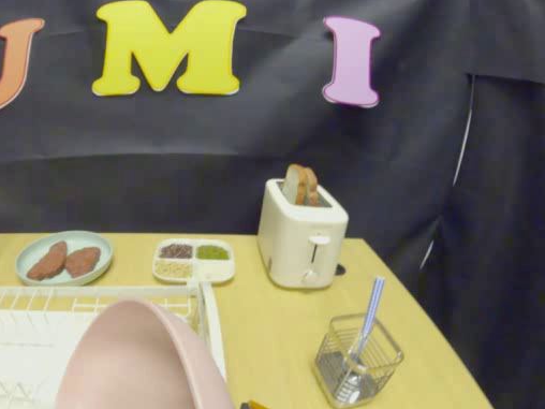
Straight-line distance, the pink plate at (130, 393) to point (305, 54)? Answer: 871 millimeters
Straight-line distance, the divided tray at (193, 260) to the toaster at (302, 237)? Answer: 224 millimeters
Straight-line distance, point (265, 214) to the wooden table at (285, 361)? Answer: 363 millimeters
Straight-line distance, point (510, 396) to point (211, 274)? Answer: 829 millimeters
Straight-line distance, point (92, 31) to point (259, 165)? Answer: 582 millimeters
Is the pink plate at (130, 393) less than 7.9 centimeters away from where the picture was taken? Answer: nope
